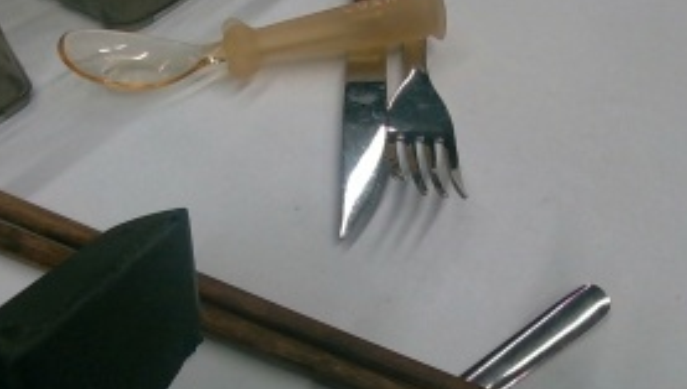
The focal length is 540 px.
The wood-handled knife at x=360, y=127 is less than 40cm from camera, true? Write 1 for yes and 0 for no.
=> 1
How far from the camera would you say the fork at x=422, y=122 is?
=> 18.0cm
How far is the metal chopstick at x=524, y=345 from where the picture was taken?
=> 13.3cm
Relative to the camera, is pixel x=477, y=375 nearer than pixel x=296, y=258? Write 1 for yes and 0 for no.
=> 1
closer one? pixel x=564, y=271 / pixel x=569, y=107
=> Pixel x=564, y=271
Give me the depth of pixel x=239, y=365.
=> 13.3cm
